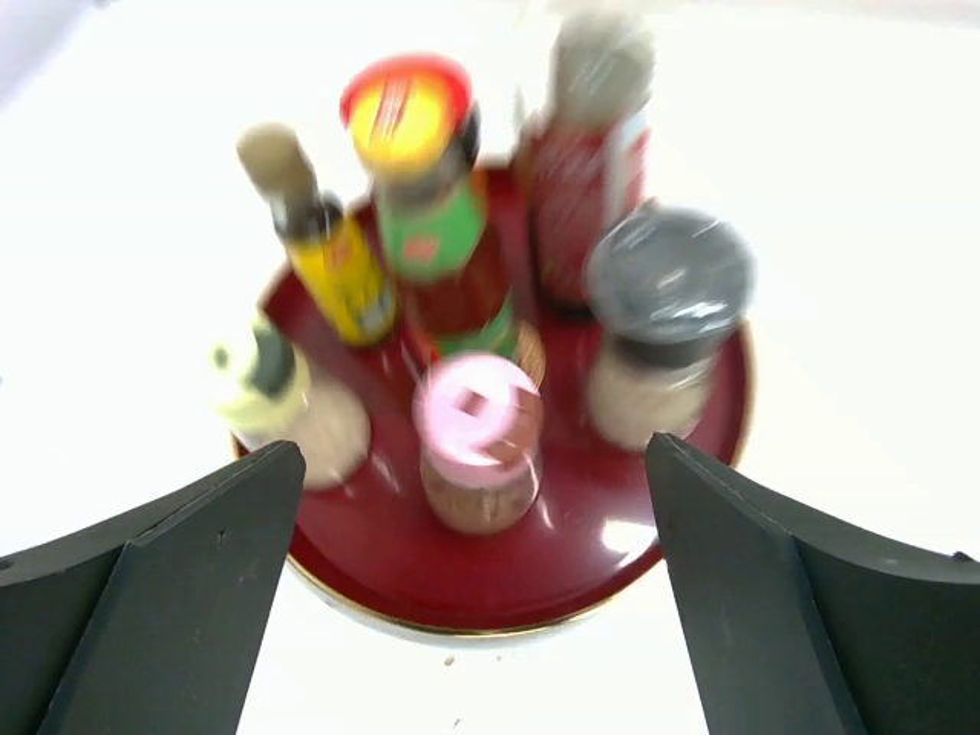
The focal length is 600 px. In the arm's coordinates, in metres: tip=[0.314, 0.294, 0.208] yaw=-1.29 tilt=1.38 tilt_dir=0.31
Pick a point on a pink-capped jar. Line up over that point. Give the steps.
Pink-capped jar: at (478, 405)
Where the gripper would land: (535, 583)
Error right in the picture ≈ -0.010 m
Error up in the picture ≈ 0.048 m
Picture right, in the arm's axes = (cos(yaw), sin(yaw)) = (cos(-1.29), sin(-1.29)) = (0.277, -0.961)
Picture up, in the arm's axes = (-sin(yaw), cos(yaw)) = (0.961, 0.277)
Move = error right × picture right + error up × picture up = -0.010 × (0.277, -0.961) + 0.048 × (0.961, 0.277) = (0.043, 0.023) m
Goal = tip + move = (0.314, 0.294) + (0.043, 0.023) = (0.357, 0.317) m
Distance to move = √(0.043² + 0.023²) = 0.049 m
Lined up already (within 0.02 m)? 0.049 ≥ 0.02, so no
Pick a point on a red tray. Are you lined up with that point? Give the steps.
Red tray: at (369, 542)
Where the gripper would land: (535, 583)
Error right in the picture ≈ -0.090 m
Error up in the picture ≈ 0.024 m
Picture right, in the arm's axes = (cos(yaw), sin(yaw)) = (cos(-1.29), sin(-1.29)) = (0.277, -0.961)
Picture up, in the arm's axes = (-sin(yaw), cos(yaw)) = (0.961, 0.277)
Move = error right × picture right + error up × picture up = -0.090 × (0.277, -0.961) + 0.024 × (0.961, 0.277) = (-0.002, 0.093) m
Goal = tip + move = (0.314, 0.294) + (-0.002, 0.093) = (0.312, 0.387) m
Distance to move = √((-0.002)² + 0.093²) = 0.093 m
Lined up (within 0.02 m)? 0.093 ≥ 0.02, so no
